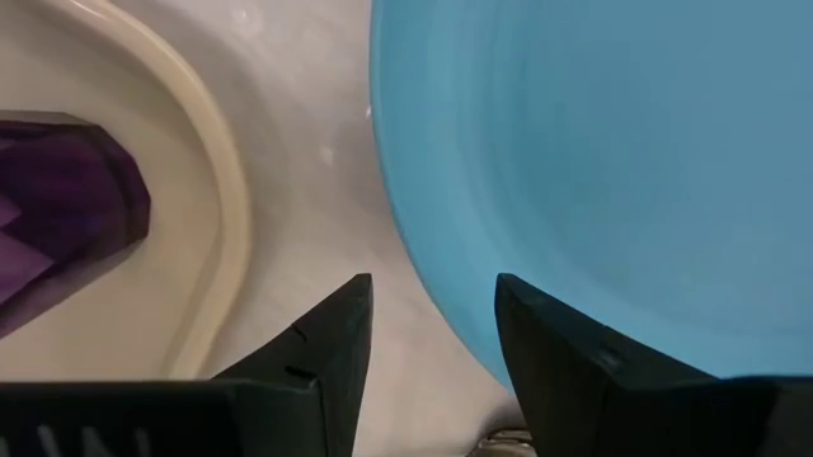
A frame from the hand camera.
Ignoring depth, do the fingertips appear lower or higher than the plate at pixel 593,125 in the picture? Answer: lower
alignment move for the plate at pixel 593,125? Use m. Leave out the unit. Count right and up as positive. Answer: 0.052, 0.040
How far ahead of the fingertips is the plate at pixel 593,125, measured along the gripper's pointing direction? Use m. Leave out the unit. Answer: 0.045
